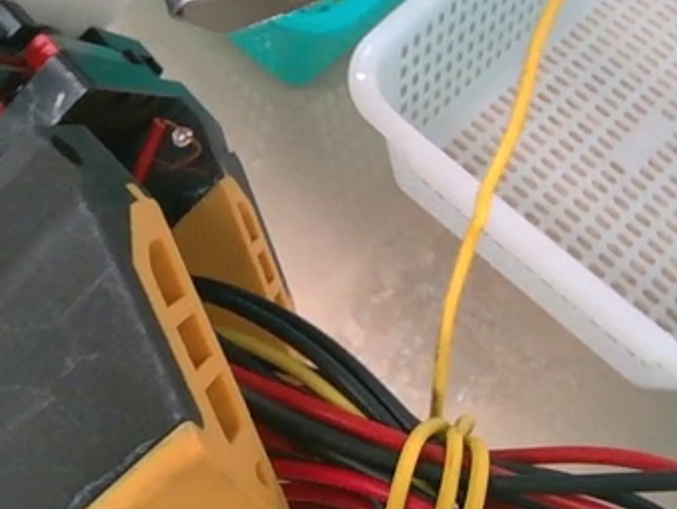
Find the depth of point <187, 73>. 51.2 centimetres
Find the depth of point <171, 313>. 11.1 centimetres
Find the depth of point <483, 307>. 46.8 centimetres
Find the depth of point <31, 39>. 13.2 centimetres
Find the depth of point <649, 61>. 55.0 centimetres
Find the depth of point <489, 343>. 45.9 centimetres
